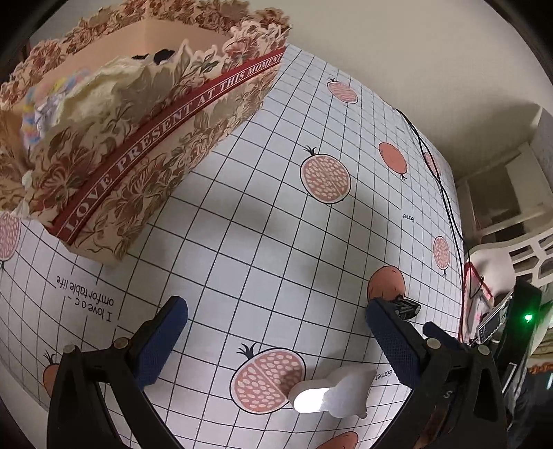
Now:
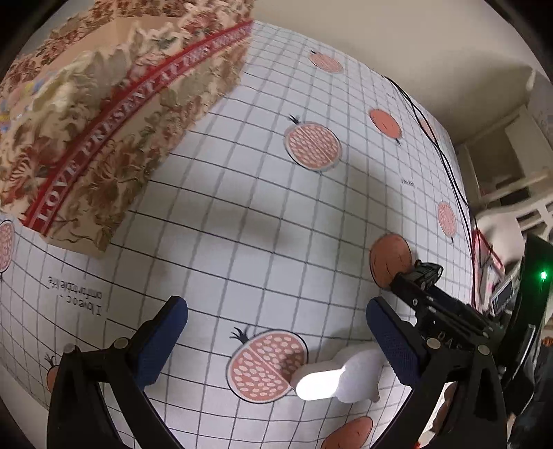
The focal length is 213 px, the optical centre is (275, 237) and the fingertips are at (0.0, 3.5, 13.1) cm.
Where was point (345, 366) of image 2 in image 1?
[338, 384]
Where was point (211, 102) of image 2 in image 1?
[235, 124]
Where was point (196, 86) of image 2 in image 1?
[226, 110]
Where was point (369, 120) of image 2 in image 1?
[378, 154]
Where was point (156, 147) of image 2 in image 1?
[182, 166]
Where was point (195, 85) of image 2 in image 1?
[226, 109]
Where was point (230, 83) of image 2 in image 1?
[255, 107]
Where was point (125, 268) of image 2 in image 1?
[140, 279]
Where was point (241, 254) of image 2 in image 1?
[253, 277]
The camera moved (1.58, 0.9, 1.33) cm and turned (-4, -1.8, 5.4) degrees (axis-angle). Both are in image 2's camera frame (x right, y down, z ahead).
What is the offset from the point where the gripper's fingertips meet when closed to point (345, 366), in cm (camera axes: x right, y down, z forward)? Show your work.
Match in image 1: (338, 384)
Lens distortion: too large to triangulate
Estimated depth ≈ 13.8 cm
Right of the camera ≈ 5.5 cm
Down from the camera ≈ 10.2 cm
From the fingertips = (right, down, depth) - fingertips = (5.5, 10.2, 13.8) - (0.0, 3.5, 13.1) = (5.5, 6.7, 0.7) cm
Between the fingers? no
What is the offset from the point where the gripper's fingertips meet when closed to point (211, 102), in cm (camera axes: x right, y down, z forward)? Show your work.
Match in image 1: (235, 124)
Lens distortion: too large to triangulate
Estimated depth ≈ 16.4 cm
Right of the camera ≈ -6.0 cm
Down from the camera ≈ -12.8 cm
From the fingertips = (right, down, depth) - fingertips = (-6.0, -12.8, 16.4) - (0.0, 3.5, 13.1) = (-6.0, -16.3, 3.3) cm
Between the fingers? no
